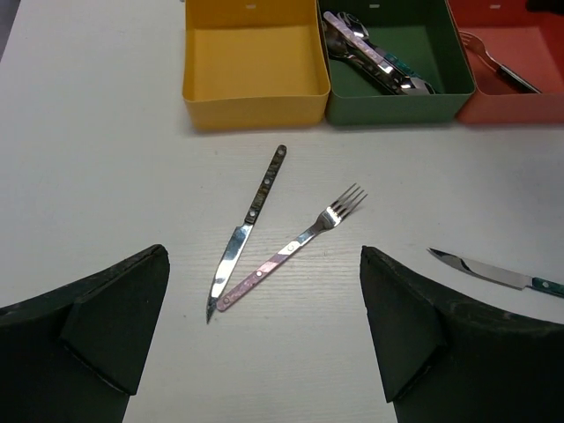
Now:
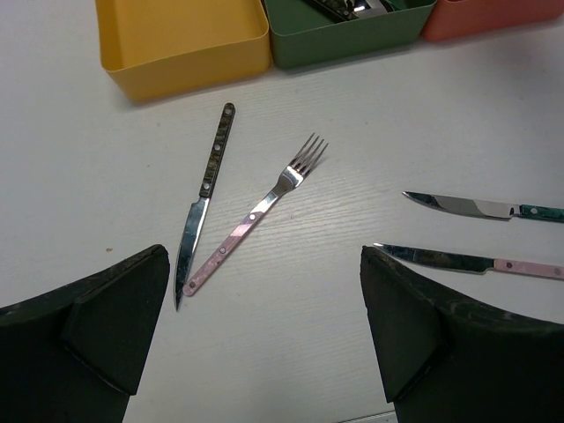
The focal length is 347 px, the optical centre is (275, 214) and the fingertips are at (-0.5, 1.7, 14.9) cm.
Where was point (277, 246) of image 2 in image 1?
[308, 279]
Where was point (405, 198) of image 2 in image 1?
[429, 254]
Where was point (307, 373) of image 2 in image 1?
[321, 404]
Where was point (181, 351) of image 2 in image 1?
[204, 362]
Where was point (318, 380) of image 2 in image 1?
[330, 412]
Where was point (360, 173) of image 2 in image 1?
[391, 225]
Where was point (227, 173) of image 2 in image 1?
[272, 205]
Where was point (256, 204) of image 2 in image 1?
[294, 237]
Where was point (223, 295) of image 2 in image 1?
[252, 316]
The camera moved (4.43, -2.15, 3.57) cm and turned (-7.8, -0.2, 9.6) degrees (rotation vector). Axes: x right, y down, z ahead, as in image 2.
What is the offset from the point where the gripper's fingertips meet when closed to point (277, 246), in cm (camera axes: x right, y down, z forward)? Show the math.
Same point in image 1: (308, 279)
Lens distortion: small
Corrected for the turn = (308, 279) rotated by (7.8, 0.2, -9.6) degrees = (315, 225)
Shift in x = 315 - 277 = 38 px
Pixels from centre = 315 - 275 = 40 px
Depth = (focal length * move right - pixels from centre * move ahead) / shift = (347 * 4.43 - 40 * 3.57) / 38 = (1537.21 - 142.8) / 38 = 1394.41 / 38 = 36.7 cm
Right of the camera = (x - centre x) * depth / focal length = (277 - 275) * 36.7 / 347 = 0.2 cm
Down from the camera = (y - centre y) * depth / focal length = (246 - 214) * 36.7 / 347 = 3.4 cm
From the fingertips = (right, down, depth) - fingertips = (0.2, 3.4, 36.7) - (-0.5, 1.7, 14.9) = (0.7, 1.7, 21.8) cm
Between the fingers? no
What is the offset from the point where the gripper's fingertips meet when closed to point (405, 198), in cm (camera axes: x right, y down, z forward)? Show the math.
Same point in image 1: (429, 254)
Lens distortion: small
Corrected for the turn = (429, 254) rotated by (7.8, 0.2, -9.6) degrees = (431, 181)
Shift in x = 431 - 405 = 26 px
Pixels from centre = 431 - 275 = 156 px
Depth = (focal length * move right - pixels from centre * move ahead) / shift = (347 * 4.43 - 156 * 3.57) / 26 = (1537.21 - 556.92) / 26 = 980.29 / 26 = 37.7 cm
Right of the camera = (x - centre x) * depth / focal length = (405 - 275) * 37.7 / 347 = 14.1 cm
Down from the camera = (y - centre y) * depth / focal length = (198 - 214) * 37.7 / 347 = -1.7 cm
From the fingertips = (right, down, depth) - fingertips = (14.1, -1.7, 37.7) - (-0.5, 1.7, 14.9) = (14.6, -3.4, 22.8) cm
Between the fingers? no
